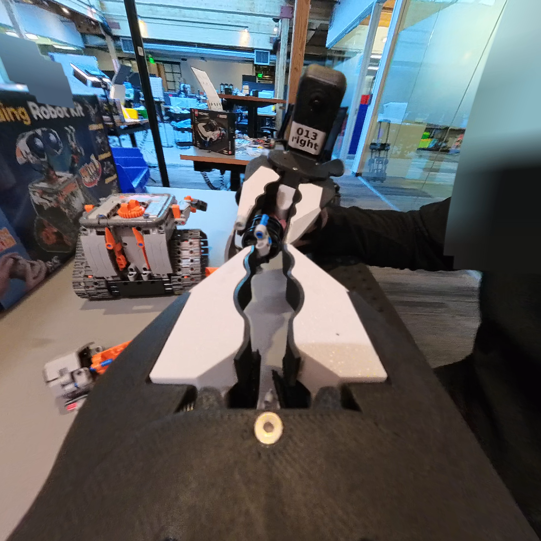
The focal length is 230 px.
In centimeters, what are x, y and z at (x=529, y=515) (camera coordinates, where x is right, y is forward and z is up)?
(23.8, 20.8, -22.5)

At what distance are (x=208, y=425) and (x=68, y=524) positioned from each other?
0.081 ft

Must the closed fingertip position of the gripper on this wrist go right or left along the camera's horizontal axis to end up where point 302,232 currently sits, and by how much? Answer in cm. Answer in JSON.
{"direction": "right", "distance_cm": 2.7}

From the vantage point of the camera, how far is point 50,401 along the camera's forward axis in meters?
0.205

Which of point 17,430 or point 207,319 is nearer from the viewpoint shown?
point 207,319

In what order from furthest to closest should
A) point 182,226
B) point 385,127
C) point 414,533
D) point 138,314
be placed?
point 385,127 > point 182,226 > point 138,314 > point 414,533

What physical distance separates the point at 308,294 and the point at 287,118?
11.115 feet

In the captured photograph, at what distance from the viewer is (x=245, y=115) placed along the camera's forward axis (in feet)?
13.731

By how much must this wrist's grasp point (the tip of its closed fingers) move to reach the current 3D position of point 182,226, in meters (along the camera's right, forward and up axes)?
(-0.193, 0.346, 0.082)

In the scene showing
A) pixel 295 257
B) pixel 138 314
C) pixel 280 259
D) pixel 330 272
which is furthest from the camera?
pixel 280 259

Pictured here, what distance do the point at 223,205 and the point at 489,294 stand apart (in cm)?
56.2

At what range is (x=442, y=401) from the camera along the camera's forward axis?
58 mm

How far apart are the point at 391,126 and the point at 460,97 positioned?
121.4cm

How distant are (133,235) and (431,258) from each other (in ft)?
1.538

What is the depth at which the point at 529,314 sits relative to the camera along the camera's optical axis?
0.248 metres

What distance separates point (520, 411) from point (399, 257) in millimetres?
243

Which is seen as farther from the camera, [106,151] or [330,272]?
[106,151]

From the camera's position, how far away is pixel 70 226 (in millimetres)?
368

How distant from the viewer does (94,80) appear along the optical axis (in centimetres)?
225.9

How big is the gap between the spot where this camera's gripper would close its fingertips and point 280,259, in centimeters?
26.5

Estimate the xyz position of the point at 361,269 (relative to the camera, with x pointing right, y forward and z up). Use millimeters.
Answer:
(149, 370, 1)

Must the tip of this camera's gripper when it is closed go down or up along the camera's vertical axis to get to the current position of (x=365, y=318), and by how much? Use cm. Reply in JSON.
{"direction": "down", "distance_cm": 3.3}

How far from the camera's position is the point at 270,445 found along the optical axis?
4.7cm

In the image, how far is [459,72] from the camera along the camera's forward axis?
224.6cm

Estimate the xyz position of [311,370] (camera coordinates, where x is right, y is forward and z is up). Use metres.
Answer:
(0.012, 0.068, -0.030)

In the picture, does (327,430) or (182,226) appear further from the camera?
(182,226)

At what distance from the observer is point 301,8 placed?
288.3 centimetres
